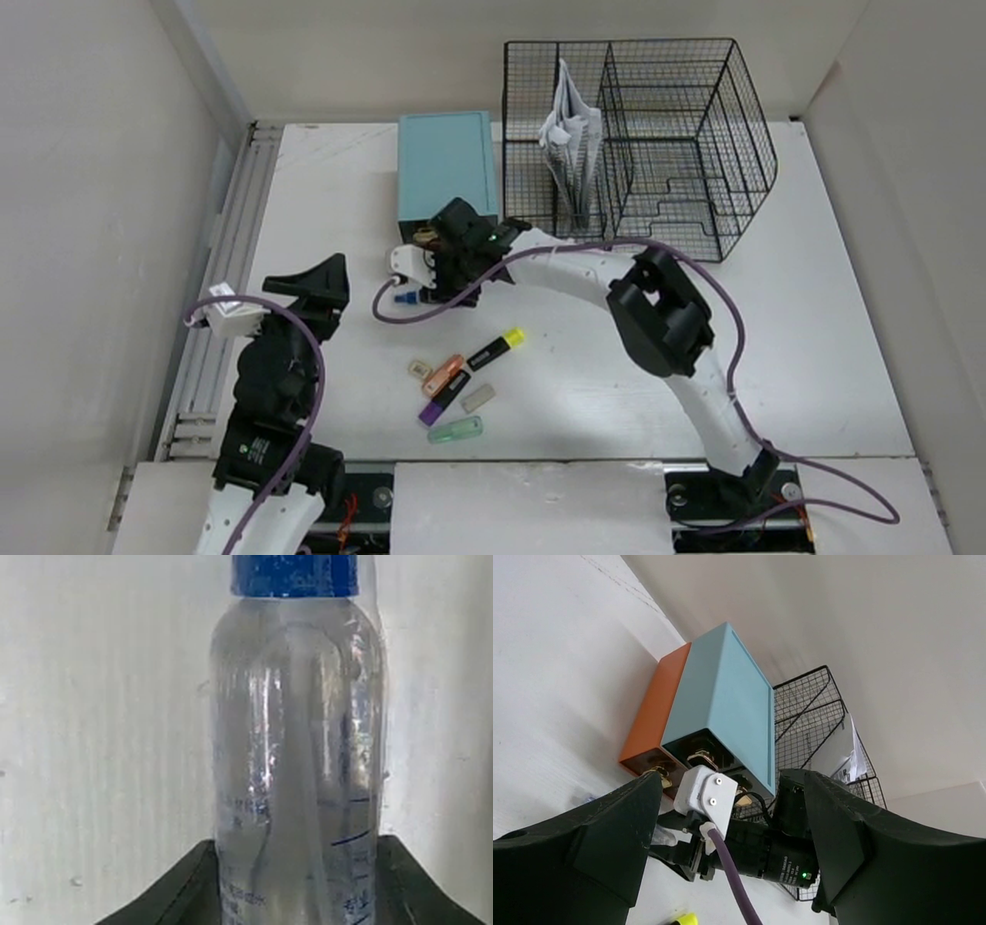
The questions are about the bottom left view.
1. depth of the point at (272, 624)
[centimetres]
11.5
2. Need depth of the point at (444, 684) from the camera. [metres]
0.147
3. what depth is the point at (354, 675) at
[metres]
0.118
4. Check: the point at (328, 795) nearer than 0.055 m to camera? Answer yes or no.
No
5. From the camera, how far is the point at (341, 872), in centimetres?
12.4
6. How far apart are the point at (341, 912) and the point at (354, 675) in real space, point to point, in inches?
1.7
